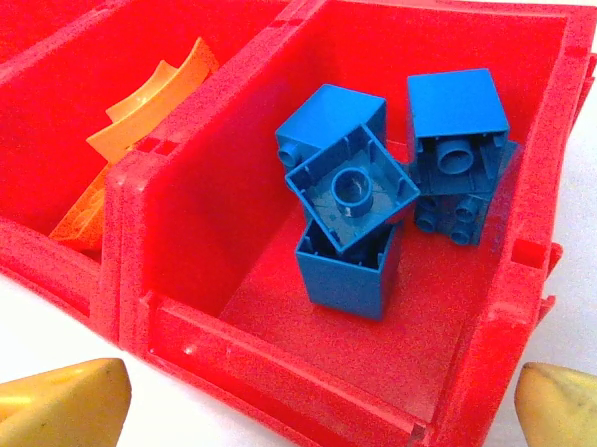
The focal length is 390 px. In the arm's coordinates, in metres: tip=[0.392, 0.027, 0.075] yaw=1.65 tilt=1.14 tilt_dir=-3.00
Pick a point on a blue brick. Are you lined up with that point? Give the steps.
Blue brick: pixel (458, 125)
Where the gripper would land if lowered straight down: (328, 393)
Offset right in the image ~ 0.046 m
Offset up in the image ~ 0.080 m
Image right, in the arm's axes = (cos(yaw), sin(yaw)) = (cos(1.65), sin(1.65)) = (-0.079, 0.997)
Image up, in the arm's axes = (-sin(yaw), cos(yaw)) = (-0.997, -0.079)
Move = offset right * image right + offset up * image up = 0.046 * (-0.079, 0.997) + 0.080 * (-0.997, -0.079) = (-0.083, 0.040) m
Goal = tip + move = (0.392, 0.027) + (-0.083, 0.040) = (0.309, 0.067) m
Distance to move = sqrt((-0.083)**2 + 0.040**2) = 0.092 m
Lined up (within 0.02 m)? 0.092 >= 0.02, so no
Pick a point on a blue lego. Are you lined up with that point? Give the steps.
Blue lego: pixel (352, 185)
Where the gripper would land if lowered straight down: (328, 393)
Offset right in the image ~ 0.010 m
Offset up in the image ~ 0.064 m
Image right, in the arm's axes = (cos(yaw), sin(yaw)) = (cos(1.65), sin(1.65)) = (-0.079, 0.997)
Image up, in the arm's axes = (-sin(yaw), cos(yaw)) = (-0.997, -0.079)
Move = offset right * image right + offset up * image up = 0.010 * (-0.079, 0.997) + 0.064 * (-0.997, -0.079) = (-0.065, 0.005) m
Goal = tip + move = (0.392, 0.027) + (-0.065, 0.005) = (0.327, 0.032) m
Distance to move = sqrt((-0.065)**2 + 0.005**2) = 0.065 m
Lined up (within 0.02 m)? 0.065 >= 0.02, so no
